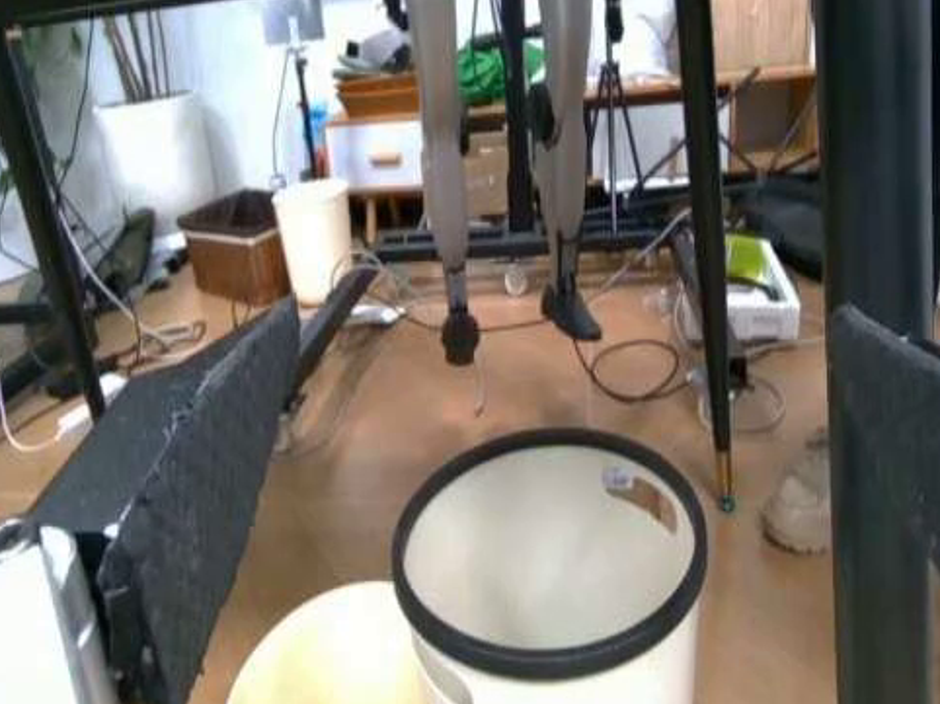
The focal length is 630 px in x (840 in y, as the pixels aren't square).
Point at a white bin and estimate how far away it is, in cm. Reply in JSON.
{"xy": [550, 552], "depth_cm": 58.6}
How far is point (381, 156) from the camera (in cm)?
240.8
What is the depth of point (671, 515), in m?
0.513
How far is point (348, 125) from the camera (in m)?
2.392
